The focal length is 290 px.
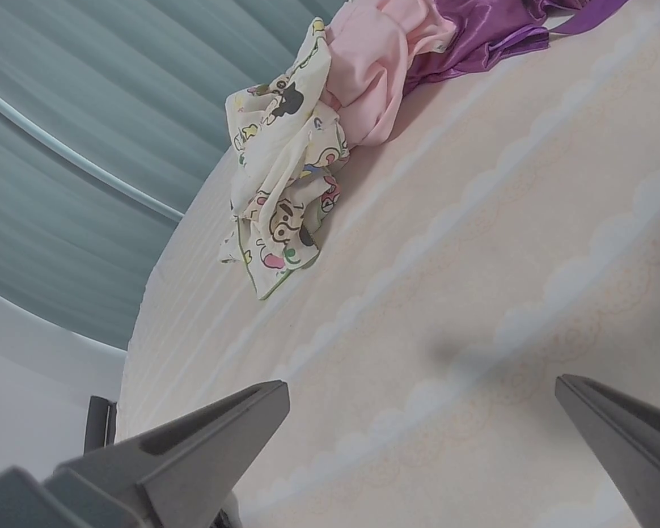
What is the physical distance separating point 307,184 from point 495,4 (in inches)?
8.36

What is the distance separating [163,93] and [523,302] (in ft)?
5.417

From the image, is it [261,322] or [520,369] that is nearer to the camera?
[520,369]

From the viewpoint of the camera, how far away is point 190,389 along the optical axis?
0.403 meters

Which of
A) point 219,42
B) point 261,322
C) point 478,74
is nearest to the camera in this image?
point 478,74

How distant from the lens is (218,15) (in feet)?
3.415

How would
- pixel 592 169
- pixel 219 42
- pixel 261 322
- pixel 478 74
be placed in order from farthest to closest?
pixel 219 42 > pixel 261 322 > pixel 478 74 > pixel 592 169

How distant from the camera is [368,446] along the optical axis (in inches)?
5.82

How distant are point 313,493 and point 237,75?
1536mm

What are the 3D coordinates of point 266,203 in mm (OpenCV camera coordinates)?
(-50, -45, 230)

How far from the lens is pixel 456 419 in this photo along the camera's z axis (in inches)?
4.56

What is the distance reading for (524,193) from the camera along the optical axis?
12.5 cm

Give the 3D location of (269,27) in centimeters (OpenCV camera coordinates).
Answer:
(-33.9, -103.7, 111.1)

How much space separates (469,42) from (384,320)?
0.748ft

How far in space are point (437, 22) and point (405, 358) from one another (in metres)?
0.258

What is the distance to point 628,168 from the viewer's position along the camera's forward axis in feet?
0.272

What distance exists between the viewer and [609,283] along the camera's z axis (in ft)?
0.267

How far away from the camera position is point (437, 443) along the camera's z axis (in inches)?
4.67

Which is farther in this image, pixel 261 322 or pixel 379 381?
pixel 261 322

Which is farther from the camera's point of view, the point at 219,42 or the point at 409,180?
the point at 219,42

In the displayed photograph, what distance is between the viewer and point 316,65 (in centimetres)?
19.8

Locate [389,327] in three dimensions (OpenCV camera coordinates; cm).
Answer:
(3.3, 3.7, 16.6)

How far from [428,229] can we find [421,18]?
18.3cm
